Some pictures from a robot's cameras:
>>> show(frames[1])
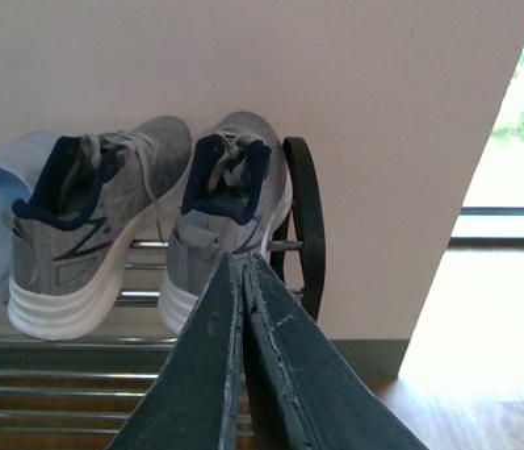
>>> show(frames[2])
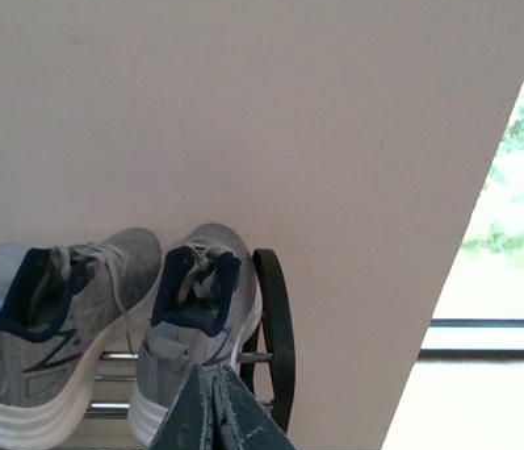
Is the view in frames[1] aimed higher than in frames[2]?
no
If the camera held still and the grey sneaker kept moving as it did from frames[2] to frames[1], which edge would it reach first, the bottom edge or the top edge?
the top edge
